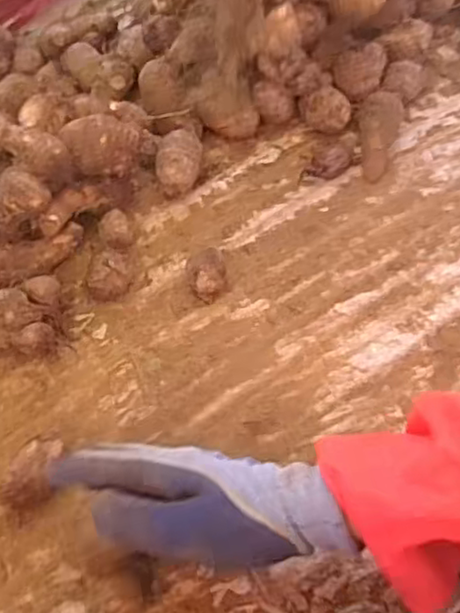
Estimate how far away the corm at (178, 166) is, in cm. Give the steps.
Opposite edges: (178, 128), (178, 196)
True size ~ 6.7 cm
Apparent size = 196 - 128 = 68 px
Focal length ~ 660 px
Distance from the camera = focal length * true size / apparent size = 660 * 6.7 / 68 = 65.0 cm
